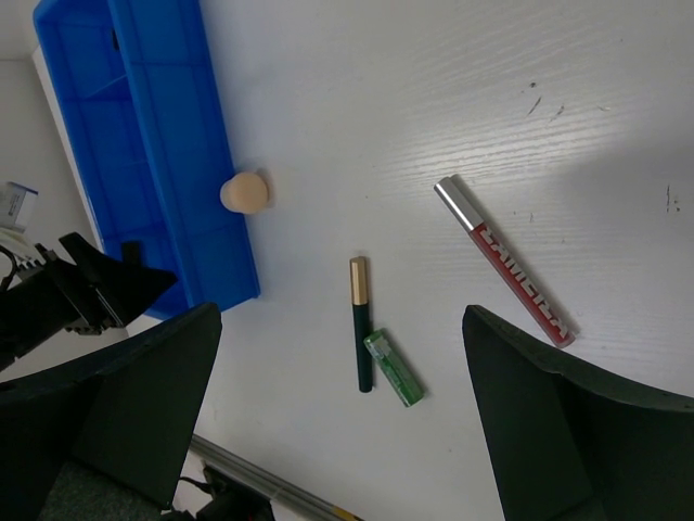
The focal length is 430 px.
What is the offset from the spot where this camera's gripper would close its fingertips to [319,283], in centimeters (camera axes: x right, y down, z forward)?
(-3.0, 0.6, 26.1)

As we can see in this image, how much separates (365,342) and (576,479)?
30.1 centimetres

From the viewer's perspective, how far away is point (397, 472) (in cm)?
42.0

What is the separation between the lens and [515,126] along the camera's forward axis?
25.3cm

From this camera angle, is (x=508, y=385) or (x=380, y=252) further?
(x=380, y=252)

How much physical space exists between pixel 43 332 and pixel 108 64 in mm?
328

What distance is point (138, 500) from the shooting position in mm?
96

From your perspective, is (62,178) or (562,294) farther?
(62,178)

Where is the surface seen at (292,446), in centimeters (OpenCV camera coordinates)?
(-8.2, 24.1, 54.0)

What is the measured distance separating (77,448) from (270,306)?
40.3 cm

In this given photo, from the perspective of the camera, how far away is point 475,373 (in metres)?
0.13

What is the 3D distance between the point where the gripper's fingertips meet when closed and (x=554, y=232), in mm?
169

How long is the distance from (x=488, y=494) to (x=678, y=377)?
18.8cm

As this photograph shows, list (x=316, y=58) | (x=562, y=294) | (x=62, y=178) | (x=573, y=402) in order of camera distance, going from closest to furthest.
(x=573, y=402)
(x=562, y=294)
(x=316, y=58)
(x=62, y=178)

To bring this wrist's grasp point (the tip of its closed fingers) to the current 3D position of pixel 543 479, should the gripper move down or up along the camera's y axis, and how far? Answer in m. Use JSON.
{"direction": "down", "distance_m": 0.025}

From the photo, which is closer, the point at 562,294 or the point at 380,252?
the point at 562,294

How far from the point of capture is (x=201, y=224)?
1.408 ft

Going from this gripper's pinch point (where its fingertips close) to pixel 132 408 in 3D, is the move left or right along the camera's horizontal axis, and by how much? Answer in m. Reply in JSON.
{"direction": "left", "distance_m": 0.044}

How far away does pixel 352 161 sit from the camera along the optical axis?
34.0 centimetres

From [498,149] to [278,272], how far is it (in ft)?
0.87

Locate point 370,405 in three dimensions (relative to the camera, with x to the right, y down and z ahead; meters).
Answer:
(0.013, 0.145, 0.416)

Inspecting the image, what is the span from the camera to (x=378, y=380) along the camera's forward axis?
0.40m

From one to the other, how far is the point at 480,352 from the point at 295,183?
0.30 m

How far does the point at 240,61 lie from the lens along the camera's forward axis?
0.39m

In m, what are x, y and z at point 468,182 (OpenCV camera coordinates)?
(0.075, -0.049, 0.283)

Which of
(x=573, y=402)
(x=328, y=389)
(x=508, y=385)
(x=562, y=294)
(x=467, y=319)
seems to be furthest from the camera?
(x=328, y=389)

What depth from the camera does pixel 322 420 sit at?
0.48 meters
